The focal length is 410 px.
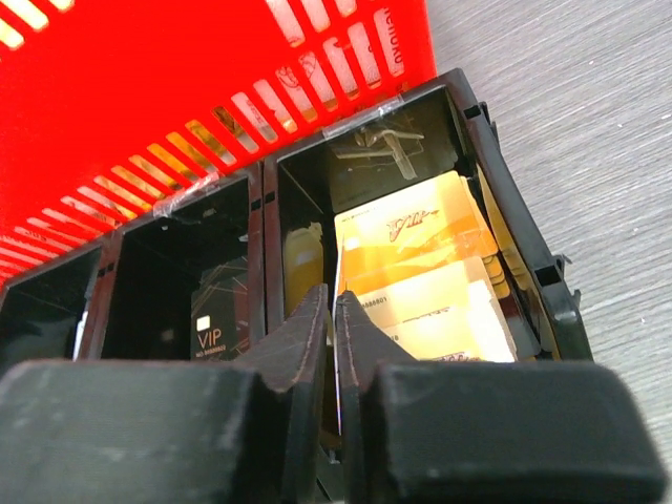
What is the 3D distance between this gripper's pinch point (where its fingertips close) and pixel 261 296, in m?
0.056

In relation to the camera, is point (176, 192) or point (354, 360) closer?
point (354, 360)

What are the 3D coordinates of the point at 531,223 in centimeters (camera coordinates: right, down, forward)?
(7.3, -1.1, 15.4)

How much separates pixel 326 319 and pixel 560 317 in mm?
79

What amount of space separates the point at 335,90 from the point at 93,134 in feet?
0.454

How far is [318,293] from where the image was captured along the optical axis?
0.463 ft

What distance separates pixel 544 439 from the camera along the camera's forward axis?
31 mm

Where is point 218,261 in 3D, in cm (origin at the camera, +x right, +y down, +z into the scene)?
(-8.9, 0.8, 30.7)

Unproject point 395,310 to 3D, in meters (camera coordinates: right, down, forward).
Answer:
(0.032, 0.032, 0.225)

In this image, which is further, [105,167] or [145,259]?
[145,259]

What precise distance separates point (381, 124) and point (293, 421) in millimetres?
194

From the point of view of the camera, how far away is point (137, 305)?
262mm

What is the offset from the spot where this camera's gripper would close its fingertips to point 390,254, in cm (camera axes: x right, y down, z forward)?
(3.4, -1.6, 9.5)

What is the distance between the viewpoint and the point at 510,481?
29 mm

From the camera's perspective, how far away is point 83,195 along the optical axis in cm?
26.4

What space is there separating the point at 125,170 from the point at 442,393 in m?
0.277

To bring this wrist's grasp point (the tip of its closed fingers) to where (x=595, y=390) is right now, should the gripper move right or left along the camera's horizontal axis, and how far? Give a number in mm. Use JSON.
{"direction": "right", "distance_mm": 25}

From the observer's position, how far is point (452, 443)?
0.101 feet

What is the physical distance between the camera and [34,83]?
19.6 centimetres

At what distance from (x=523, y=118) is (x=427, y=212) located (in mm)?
97

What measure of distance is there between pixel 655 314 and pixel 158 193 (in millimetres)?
295

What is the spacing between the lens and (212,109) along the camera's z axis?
0.759ft

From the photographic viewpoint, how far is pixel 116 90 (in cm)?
20.8

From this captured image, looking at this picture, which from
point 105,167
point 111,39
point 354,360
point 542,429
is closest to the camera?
point 542,429

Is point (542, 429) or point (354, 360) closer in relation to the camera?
point (542, 429)

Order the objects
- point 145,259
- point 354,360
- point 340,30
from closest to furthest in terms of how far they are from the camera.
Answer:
point 354,360, point 340,30, point 145,259

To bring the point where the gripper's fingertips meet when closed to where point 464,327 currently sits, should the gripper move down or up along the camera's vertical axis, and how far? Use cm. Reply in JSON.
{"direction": "down", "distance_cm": 2.0}
